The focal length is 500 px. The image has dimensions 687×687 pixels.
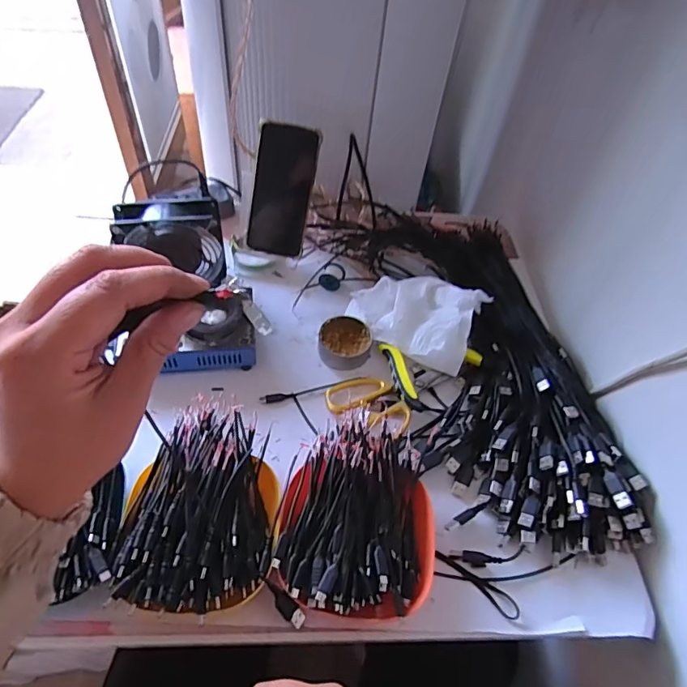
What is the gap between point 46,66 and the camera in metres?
1.946

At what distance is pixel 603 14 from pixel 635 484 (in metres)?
0.521

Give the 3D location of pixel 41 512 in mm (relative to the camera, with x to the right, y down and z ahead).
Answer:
(-138, 77, 229)

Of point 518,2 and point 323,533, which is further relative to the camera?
point 518,2

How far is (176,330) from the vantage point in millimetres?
234

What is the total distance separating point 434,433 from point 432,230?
330 mm

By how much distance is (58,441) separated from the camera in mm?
215

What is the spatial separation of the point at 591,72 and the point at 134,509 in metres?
0.683

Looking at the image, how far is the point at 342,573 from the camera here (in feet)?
1.342

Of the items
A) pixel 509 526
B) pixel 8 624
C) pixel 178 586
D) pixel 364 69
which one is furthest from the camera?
pixel 364 69

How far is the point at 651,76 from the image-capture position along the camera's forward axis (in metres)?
0.487

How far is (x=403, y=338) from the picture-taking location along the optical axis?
0.595 m

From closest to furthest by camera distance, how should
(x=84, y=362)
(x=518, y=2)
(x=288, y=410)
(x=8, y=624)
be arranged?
(x=84, y=362)
(x=8, y=624)
(x=288, y=410)
(x=518, y=2)

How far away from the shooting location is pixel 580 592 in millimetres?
459

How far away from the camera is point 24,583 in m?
0.229

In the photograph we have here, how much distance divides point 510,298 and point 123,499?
1.633 feet

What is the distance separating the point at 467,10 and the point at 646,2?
63.0cm

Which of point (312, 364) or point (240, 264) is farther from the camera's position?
point (240, 264)

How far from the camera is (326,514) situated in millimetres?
440

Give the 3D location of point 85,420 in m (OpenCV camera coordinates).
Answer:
(-0.112, 0.034, 0.217)

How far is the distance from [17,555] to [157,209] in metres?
0.435

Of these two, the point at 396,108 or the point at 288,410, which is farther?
the point at 396,108

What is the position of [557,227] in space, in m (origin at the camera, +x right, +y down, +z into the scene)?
(0.280, -0.152, 0.654)
